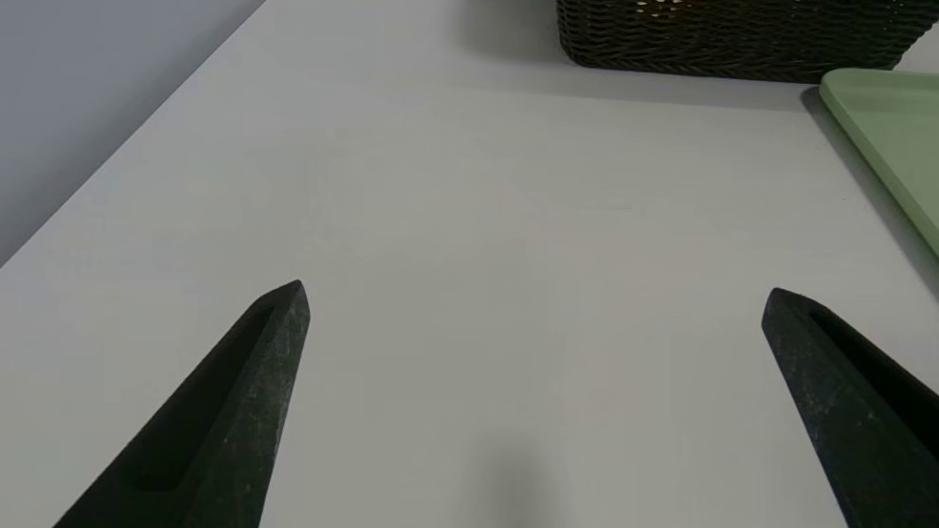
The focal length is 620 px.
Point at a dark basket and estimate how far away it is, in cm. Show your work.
Position in the image: (754, 32)
Opposite edges: (558, 29), (929, 29)
Apparent size = 929 - 558 = 371 px
Physical size ≈ 24.3 cm
Depth = focal length · physical size / apparent size = 620 · 24.3 / 371 = 40.6 cm
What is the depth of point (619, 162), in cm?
34.9
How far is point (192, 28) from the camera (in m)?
0.437
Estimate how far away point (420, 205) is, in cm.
31.1
